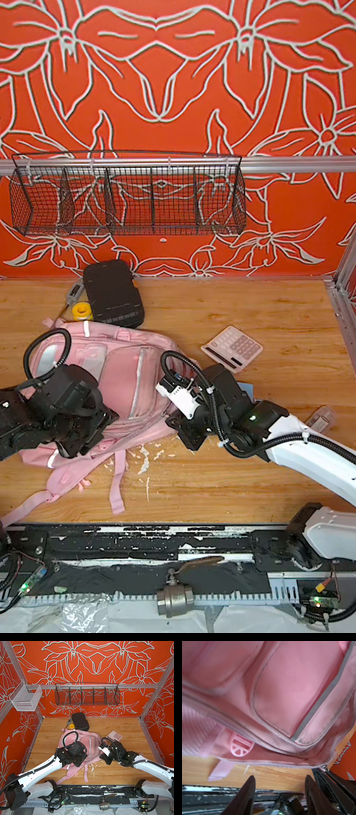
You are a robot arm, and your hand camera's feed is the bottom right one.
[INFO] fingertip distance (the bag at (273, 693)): 9.9 centimetres.
